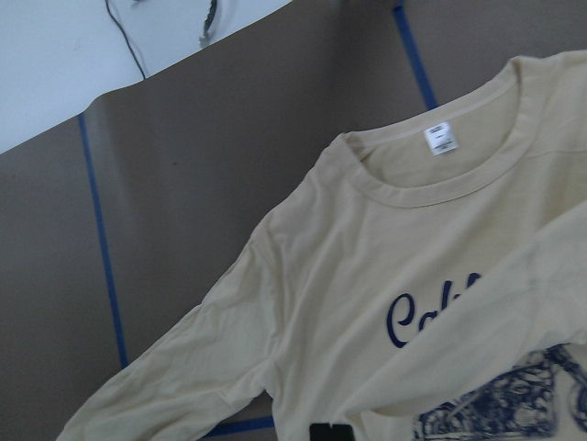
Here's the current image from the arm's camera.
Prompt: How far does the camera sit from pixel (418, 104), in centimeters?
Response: 38.7

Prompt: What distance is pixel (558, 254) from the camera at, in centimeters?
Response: 33.0

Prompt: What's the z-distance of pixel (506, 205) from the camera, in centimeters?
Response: 34.8

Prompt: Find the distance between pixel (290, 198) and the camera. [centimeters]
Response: 42.1

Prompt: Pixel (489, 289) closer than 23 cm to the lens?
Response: No.

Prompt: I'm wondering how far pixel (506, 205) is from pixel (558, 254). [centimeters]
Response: 5.3

